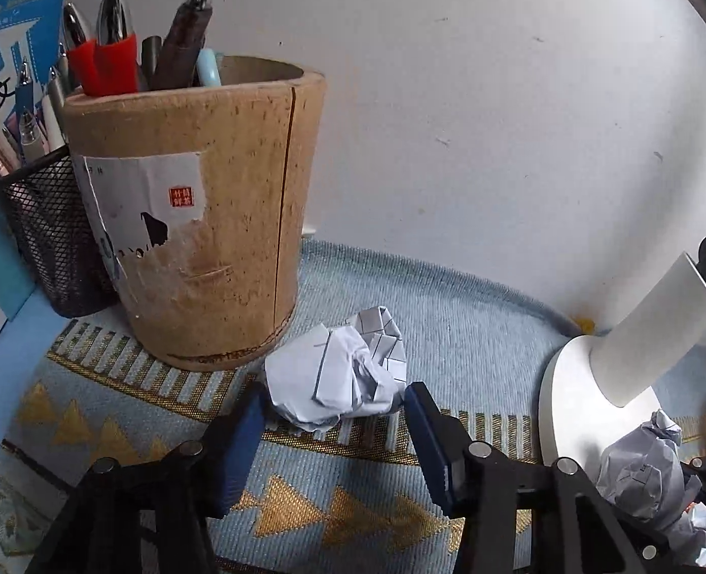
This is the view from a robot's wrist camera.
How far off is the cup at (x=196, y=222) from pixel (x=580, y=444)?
7.8 inches

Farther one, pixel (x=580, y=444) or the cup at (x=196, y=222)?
Pixel (x=580, y=444)

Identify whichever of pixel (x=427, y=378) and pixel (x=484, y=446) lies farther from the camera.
Pixel (x=427, y=378)

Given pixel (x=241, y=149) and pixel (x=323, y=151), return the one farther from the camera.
Pixel (x=323, y=151)

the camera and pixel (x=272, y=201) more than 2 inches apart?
Yes

